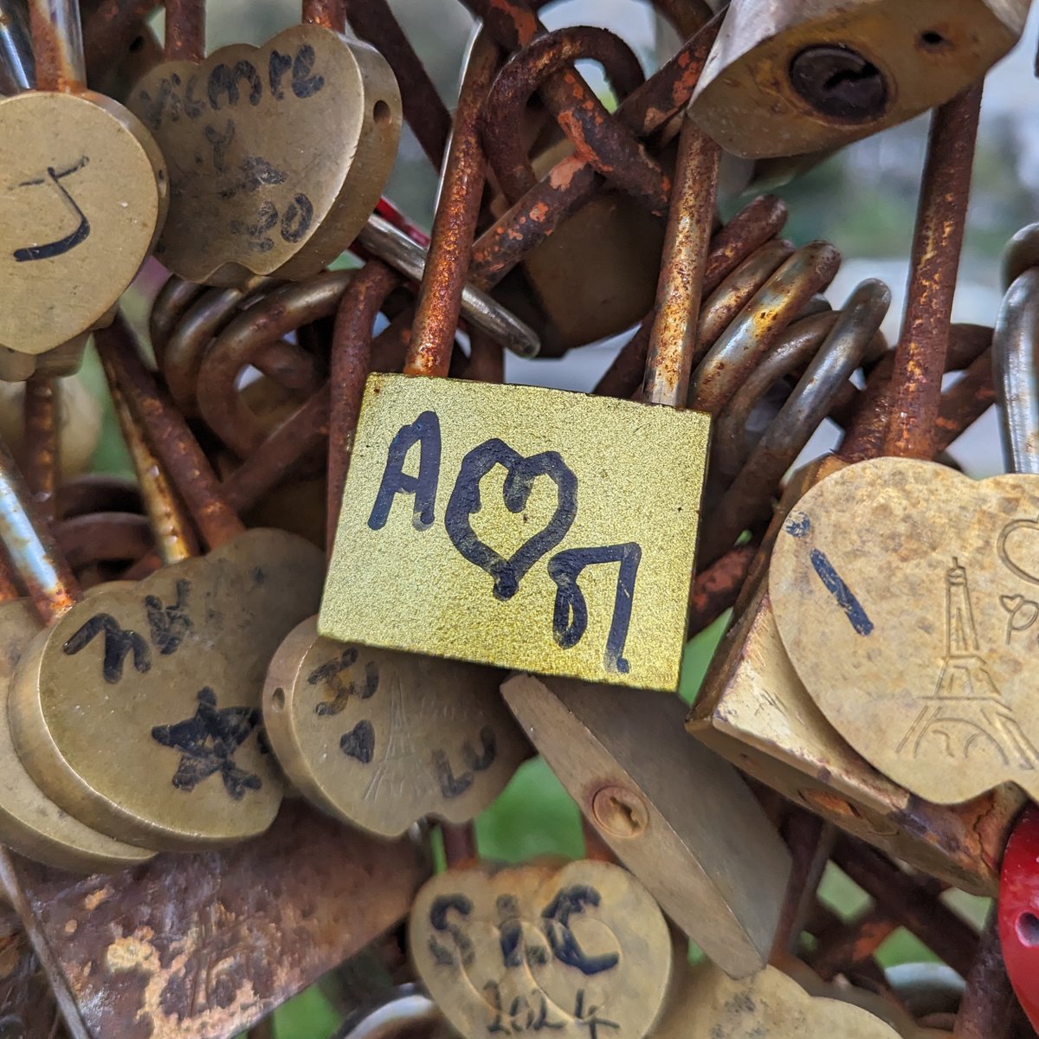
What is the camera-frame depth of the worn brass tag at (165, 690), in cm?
19.7
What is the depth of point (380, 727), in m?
0.202
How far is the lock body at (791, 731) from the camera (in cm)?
18.0
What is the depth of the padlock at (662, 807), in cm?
19.7
